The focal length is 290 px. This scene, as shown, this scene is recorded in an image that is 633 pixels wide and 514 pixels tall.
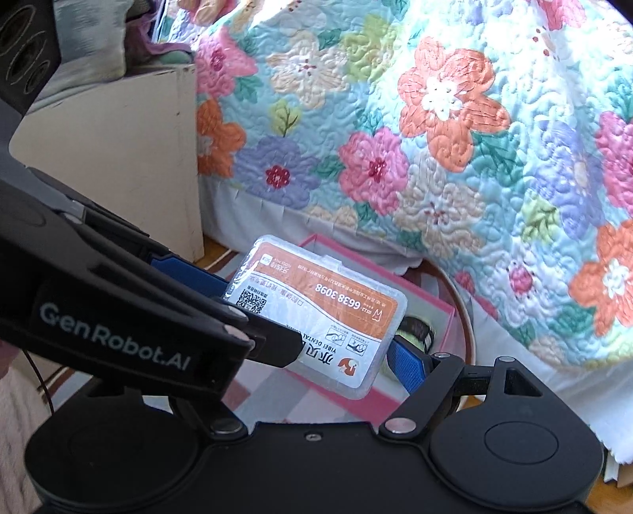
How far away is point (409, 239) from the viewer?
47.6 cm

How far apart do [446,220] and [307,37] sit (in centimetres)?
38.8

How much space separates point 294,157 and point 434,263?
30.8cm

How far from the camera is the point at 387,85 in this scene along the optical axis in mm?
390

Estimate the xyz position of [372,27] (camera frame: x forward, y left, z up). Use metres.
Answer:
(0.347, -0.097, 0.400)

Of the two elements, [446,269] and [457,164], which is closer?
[457,164]

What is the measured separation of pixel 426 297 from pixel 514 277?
0.512ft

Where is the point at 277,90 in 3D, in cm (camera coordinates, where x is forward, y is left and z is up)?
(43.1, 6.0, 31.4)

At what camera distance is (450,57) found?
0.268 metres

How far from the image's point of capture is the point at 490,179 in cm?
30.9

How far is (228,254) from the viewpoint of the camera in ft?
2.000

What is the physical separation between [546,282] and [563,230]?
76mm

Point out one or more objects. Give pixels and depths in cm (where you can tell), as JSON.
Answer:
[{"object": "dark band", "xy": [415, 332]}, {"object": "beige cabinet panel", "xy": [115, 158], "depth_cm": 31.3}, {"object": "packet", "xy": [317, 316], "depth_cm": 12.9}]

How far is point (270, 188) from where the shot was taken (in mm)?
534

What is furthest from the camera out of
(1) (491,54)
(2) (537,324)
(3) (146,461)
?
(2) (537,324)

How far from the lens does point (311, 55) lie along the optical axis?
16.07 inches

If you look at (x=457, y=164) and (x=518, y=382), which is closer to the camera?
(x=518, y=382)

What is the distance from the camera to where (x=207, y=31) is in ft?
1.303
